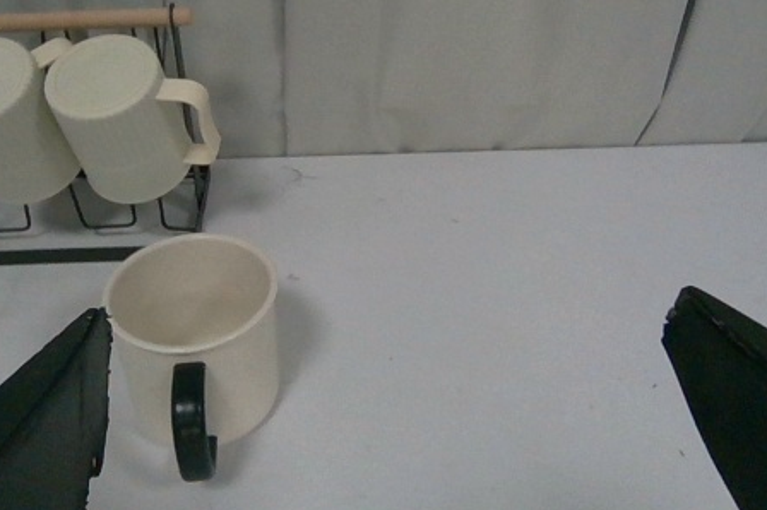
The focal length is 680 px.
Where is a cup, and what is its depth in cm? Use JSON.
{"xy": [189, 303], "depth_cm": 43.2}
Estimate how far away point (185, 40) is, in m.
0.57
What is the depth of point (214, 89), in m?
0.60
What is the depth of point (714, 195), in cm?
59.3
